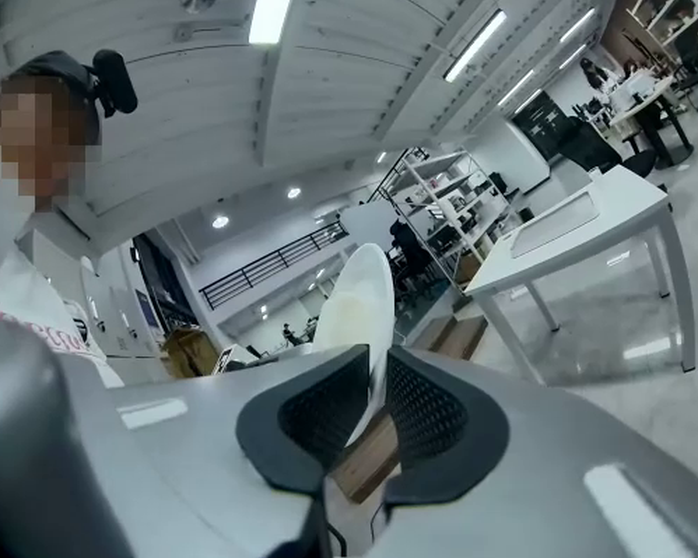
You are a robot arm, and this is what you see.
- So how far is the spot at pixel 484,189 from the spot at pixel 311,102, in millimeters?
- ~2289 millimeters
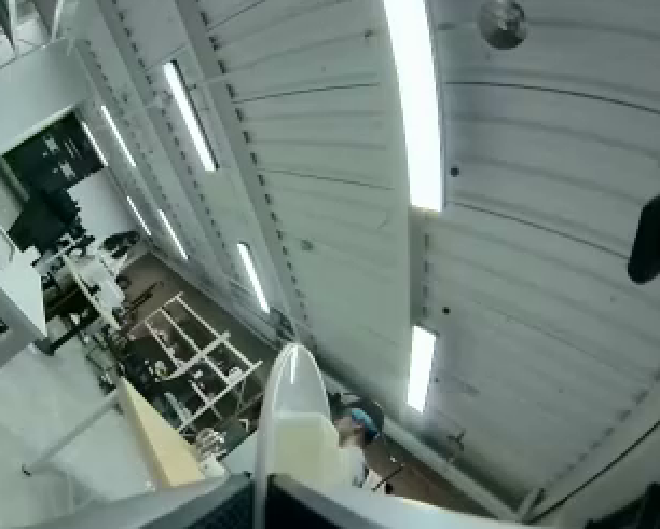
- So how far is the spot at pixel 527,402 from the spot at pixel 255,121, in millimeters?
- ~2690 millimeters
